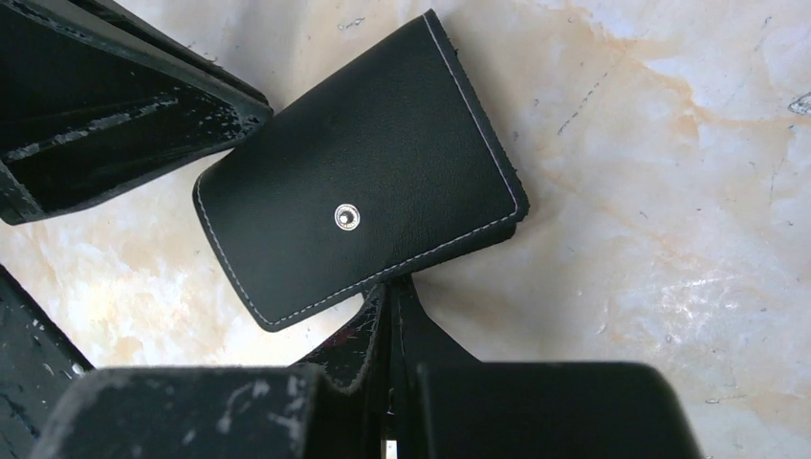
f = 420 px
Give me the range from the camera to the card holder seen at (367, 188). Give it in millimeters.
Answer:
Somewhere near 134 millimeters.
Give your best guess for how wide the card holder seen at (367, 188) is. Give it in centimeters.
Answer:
I'd estimate 6.9 centimeters.
